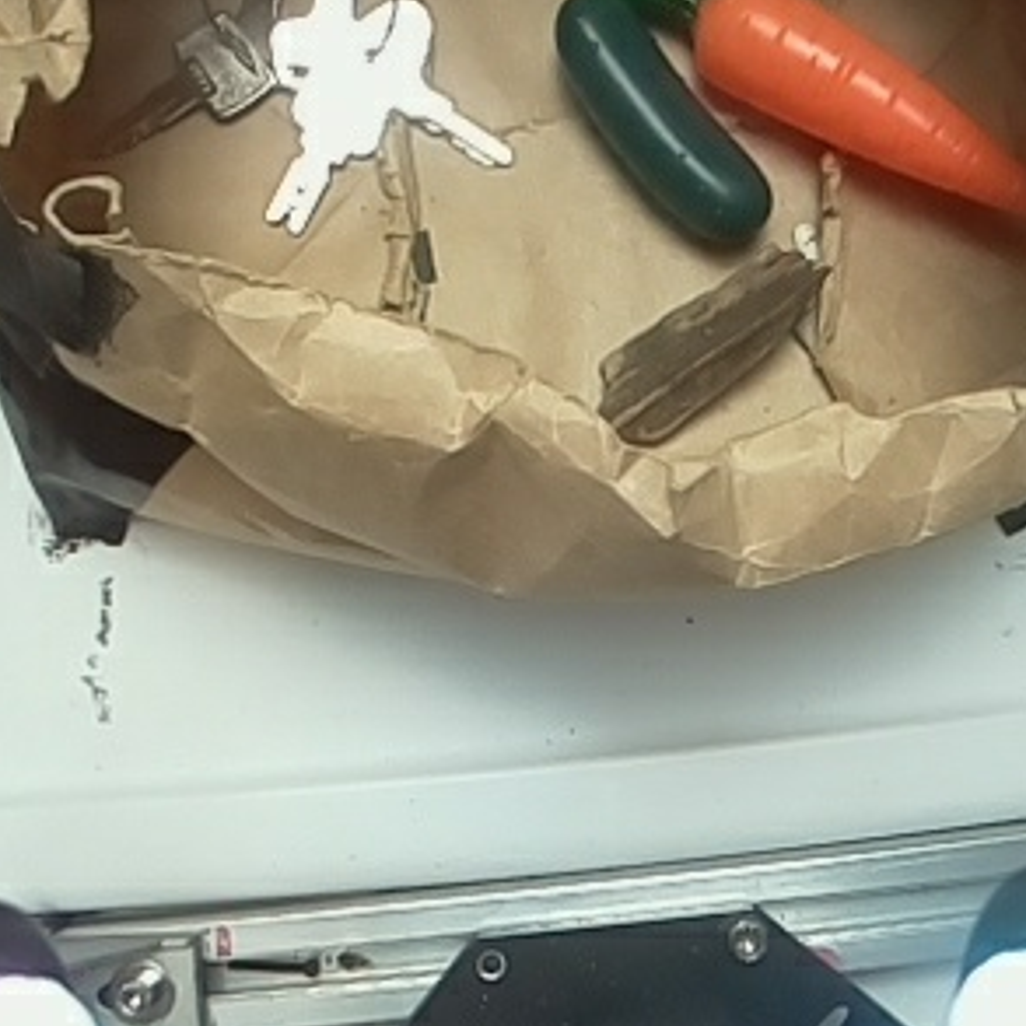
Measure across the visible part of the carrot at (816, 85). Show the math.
Real size ≈ 2.7 cm
Edges: (795, 129), (847, 25)
Size in pixels = √((847 - 795)² + (129 - 25)²) = 116 px
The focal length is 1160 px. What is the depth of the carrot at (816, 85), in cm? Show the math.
Depth = focal length · real size / size in pixels = 1160 · 2.7 / 116 = 27.0 cm
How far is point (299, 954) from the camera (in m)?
0.279
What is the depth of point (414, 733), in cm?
28.4
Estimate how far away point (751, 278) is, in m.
0.285
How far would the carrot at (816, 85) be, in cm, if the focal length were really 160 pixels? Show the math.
Depth = focal length · real size / size in pixels = 160 · 2.7 / 116 = 3.7 cm
